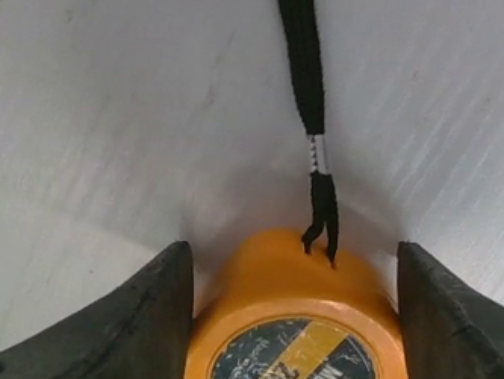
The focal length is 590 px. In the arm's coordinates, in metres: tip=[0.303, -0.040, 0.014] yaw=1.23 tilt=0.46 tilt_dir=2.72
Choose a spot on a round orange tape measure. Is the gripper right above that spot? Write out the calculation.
Round orange tape measure: pixel (294, 366)
Where the gripper would land: (295, 258)
Offset right in the image ~ -0.002 m
Offset up in the image ~ -0.013 m
Image right, in the arm's axes = (cos(yaw), sin(yaw)) = (cos(1.23), sin(1.23)) = (0.334, 0.942)
Image up, in the arm's axes = (-sin(yaw), cos(yaw)) = (-0.942, 0.334)
Move = offset right * image right + offset up * image up = -0.002 * (0.334, 0.942) + (-0.013) * (-0.942, 0.334) = (0.012, -0.006) m
Goal = tip + move = (0.303, -0.040) + (0.012, -0.006) = (0.315, -0.046) m
Distance to move = sqrt(0.012**2 + (-0.006)**2) = 0.013 m
Lined up (within 0.02 m)? 0.013 < 0.02, so yes
